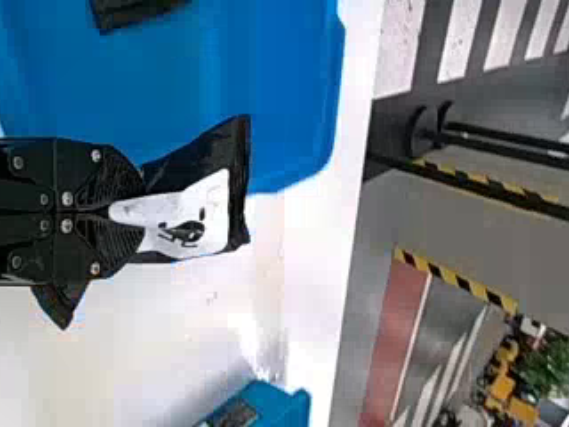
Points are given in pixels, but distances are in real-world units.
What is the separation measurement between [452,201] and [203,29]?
7.728 feet

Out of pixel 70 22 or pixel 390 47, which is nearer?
pixel 70 22

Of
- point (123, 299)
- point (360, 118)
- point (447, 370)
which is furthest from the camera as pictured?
point (447, 370)

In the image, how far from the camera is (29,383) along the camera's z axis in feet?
0.950

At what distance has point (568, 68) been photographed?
4799 mm

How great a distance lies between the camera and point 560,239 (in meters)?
2.047

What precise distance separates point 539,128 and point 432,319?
107.94 inches

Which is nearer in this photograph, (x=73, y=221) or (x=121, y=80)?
(x=73, y=221)

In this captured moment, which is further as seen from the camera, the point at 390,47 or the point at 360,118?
the point at 390,47

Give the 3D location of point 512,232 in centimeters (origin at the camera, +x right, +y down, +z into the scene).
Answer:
(126.4, 10.4, 219.6)

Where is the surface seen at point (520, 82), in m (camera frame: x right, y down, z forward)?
(2.160, -1.206, 3.631)

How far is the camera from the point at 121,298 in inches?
12.90

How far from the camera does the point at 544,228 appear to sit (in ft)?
6.833

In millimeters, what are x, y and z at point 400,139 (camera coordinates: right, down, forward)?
(682, -437, 2306)

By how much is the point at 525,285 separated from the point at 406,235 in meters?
0.737

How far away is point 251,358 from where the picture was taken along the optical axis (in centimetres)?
51.0

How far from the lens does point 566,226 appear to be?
2.014m

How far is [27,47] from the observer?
0.215 meters

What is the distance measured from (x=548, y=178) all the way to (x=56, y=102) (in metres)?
2.619

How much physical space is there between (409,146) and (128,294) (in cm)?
227.8

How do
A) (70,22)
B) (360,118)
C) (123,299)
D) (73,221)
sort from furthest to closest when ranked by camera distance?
(360,118), (123,299), (70,22), (73,221)

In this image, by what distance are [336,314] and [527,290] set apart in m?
2.057

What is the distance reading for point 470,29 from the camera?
8.005 feet
